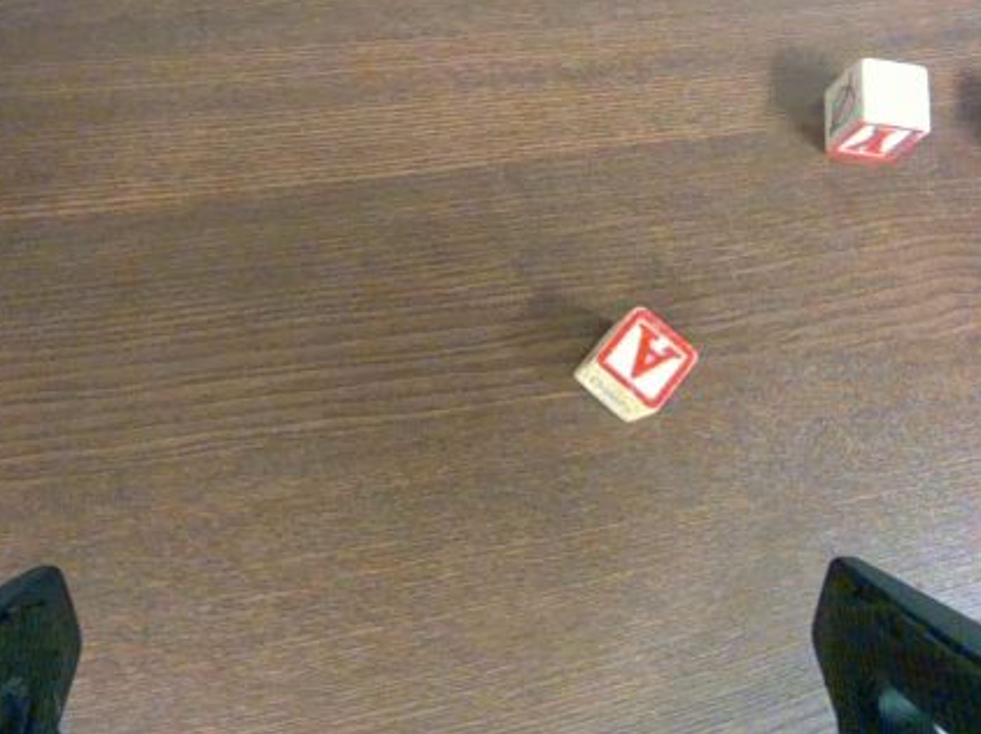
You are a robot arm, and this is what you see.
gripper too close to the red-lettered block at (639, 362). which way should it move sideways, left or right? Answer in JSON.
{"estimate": "left"}

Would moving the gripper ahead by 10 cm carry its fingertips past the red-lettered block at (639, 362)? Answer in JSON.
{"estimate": false}

